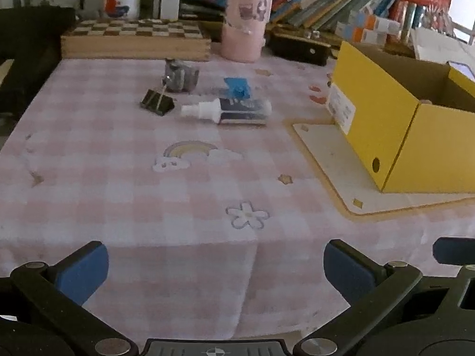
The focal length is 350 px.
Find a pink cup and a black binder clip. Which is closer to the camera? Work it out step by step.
Pink cup: at (247, 19), depth ≈ 63.4 cm
Black binder clip: at (157, 103), depth ≈ 46.5 cm
Compare the depths: 46.5 < 63.4
Closer: black binder clip
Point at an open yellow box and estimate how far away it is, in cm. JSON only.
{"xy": [422, 136], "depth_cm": 33.3}
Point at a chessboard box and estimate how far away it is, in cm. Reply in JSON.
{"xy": [132, 38], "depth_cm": 60.8}
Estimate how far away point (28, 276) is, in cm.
8.3
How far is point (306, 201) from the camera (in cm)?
35.0
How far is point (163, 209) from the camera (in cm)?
31.6
